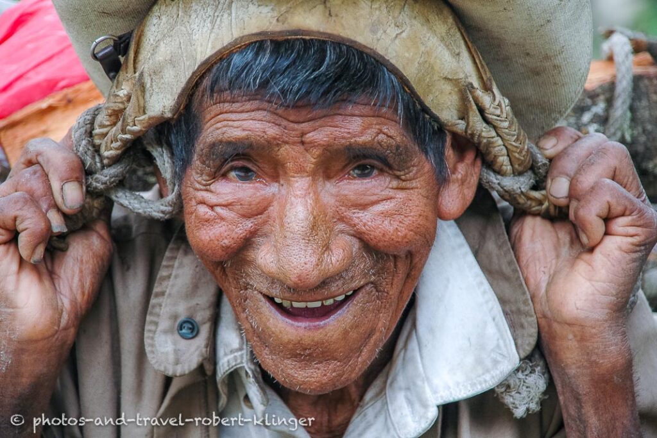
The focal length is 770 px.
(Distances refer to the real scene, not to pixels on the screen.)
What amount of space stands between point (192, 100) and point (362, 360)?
95 centimetres

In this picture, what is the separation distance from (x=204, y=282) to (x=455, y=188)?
930 mm

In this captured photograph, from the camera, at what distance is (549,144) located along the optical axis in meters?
2.63

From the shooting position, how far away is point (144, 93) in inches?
92.0

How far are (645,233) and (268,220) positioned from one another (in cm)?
118

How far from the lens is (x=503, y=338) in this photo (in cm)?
255

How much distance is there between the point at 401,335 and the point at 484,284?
349 millimetres

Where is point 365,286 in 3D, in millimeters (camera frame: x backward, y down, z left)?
(-2355, 205, -112)

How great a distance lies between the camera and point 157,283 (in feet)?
8.78

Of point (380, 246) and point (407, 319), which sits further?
point (407, 319)

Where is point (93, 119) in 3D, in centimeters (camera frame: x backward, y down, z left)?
(-257, -33, 78)

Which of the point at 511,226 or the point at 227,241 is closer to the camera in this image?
the point at 227,241

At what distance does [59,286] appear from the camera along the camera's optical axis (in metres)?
2.49

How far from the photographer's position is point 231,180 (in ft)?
7.59

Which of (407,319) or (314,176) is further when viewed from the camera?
(407,319)

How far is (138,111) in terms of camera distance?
235 centimetres

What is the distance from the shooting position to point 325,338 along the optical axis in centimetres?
230

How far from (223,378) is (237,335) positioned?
16 cm

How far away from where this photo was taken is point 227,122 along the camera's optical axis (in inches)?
86.9

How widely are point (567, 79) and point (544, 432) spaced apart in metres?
1.23

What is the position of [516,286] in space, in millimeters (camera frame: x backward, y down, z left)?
(-2604, 226, -633)
